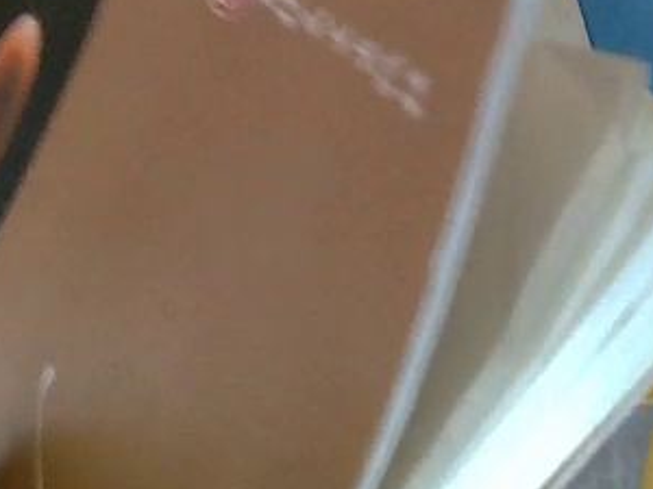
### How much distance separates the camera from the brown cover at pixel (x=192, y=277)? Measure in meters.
Roughly 0.081 meters from the viewpoint.

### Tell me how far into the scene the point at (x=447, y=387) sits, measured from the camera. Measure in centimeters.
Roughly 6.8 centimeters from the viewpoint.

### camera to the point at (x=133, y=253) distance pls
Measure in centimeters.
About 8.7 centimeters from the camera.

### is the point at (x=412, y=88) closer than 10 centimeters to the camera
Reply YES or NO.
YES

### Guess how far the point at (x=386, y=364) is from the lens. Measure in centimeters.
I'd say 6.5 centimeters.

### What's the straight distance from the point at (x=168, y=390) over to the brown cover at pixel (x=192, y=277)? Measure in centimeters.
It comes to 1.1 centimeters.

